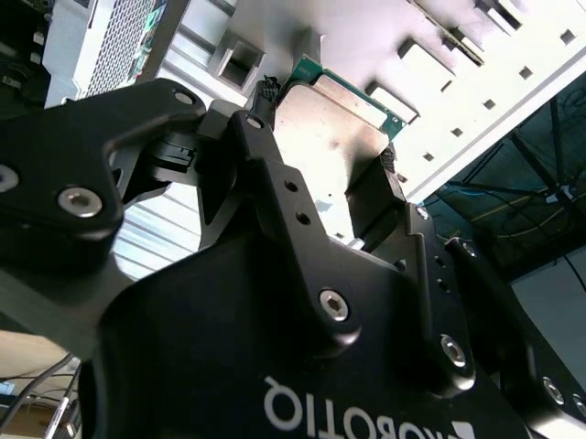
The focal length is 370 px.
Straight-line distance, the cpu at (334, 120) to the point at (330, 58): 22 centimeters.
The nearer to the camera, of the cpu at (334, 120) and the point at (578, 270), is the cpu at (334, 120).
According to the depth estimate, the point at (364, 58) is 33 centimeters from the camera.
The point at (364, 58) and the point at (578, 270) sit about 125 centimeters from each other.
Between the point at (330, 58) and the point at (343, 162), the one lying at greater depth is the point at (330, 58).
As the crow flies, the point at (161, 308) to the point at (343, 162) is 11 centimeters.
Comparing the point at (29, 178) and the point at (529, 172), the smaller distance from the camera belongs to the point at (29, 178).
